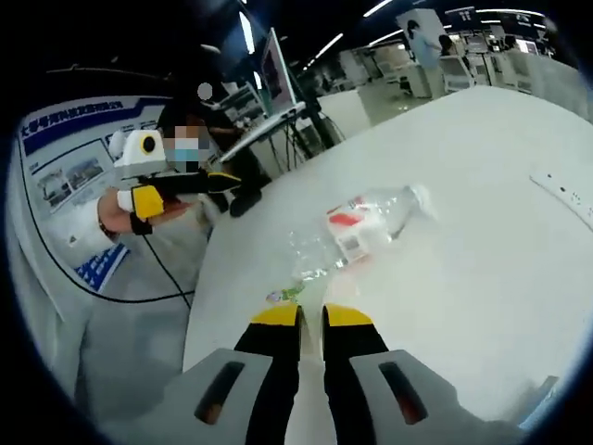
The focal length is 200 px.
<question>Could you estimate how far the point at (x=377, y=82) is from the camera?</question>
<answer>Looks like 4012 millimetres.</answer>
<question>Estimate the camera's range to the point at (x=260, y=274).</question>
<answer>Estimated at 271 millimetres.</answer>
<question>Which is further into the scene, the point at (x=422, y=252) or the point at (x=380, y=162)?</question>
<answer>The point at (x=380, y=162) sits farther back.</answer>
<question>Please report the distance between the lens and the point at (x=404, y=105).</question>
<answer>Close to 2974 millimetres.</answer>
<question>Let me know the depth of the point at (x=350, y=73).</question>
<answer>Estimated at 4159 millimetres.</answer>
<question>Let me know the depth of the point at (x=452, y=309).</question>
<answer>About 116 millimetres.</answer>
